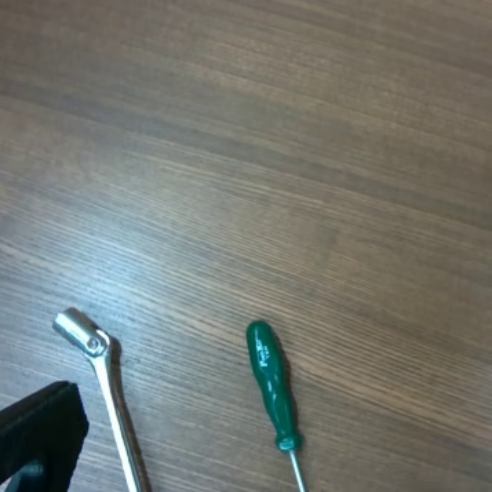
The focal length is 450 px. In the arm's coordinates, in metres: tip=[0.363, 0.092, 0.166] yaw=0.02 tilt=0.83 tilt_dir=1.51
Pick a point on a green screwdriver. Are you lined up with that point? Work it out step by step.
Green screwdriver: at (265, 353)
Where the gripper would land if lowered straight down: (269, 413)
Gap right in the image ~ -0.003 m
Gap up in the image ~ 0.032 m
Image right, in the arm's axes = (cos(yaw), sin(yaw)) = (cos(0.02), sin(0.02)) = (1.000, 0.020)
Image up, in the arm's axes = (-sin(yaw), cos(yaw)) = (-0.020, 1.000)
Move = gap right * image right + gap up * image up = -0.003 * (1.000, 0.020) + 0.032 * (-0.020, 1.000) = (-0.004, 0.032) m
Goal = tip + move = (0.363, 0.092) + (-0.004, 0.032) = (0.359, 0.124) m
Length of the move = sqrt((-0.004)**2 + 0.032**2) = 0.032 m
Lined up (within 0.02 m)? 0.032 >= 0.02, so no
